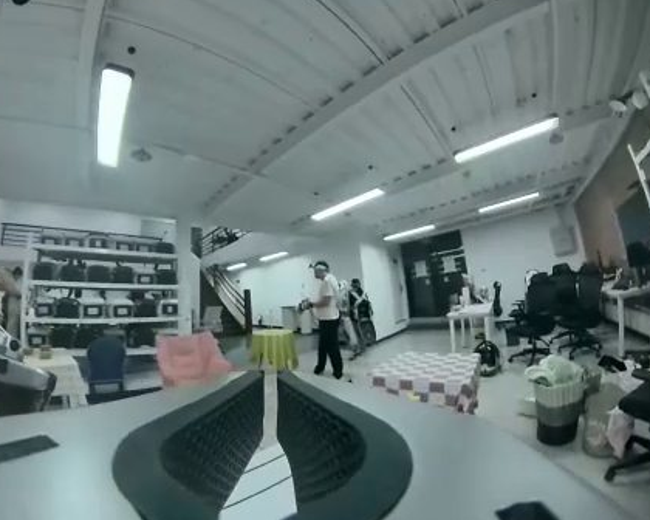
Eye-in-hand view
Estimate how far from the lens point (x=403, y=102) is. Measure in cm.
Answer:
208.4
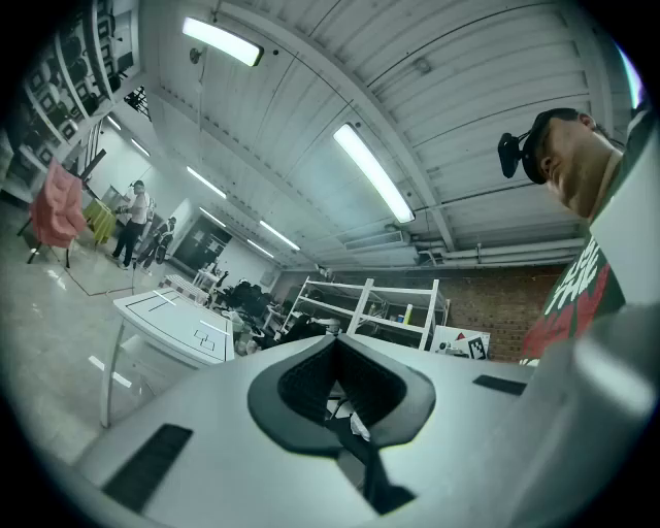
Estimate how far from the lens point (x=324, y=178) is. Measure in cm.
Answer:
219.2
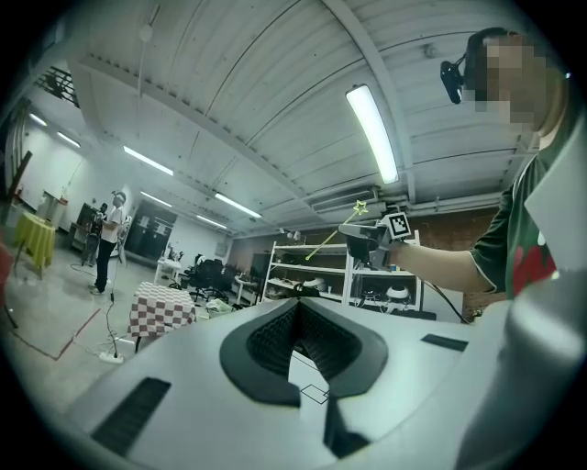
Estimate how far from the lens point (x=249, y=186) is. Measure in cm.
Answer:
299.3
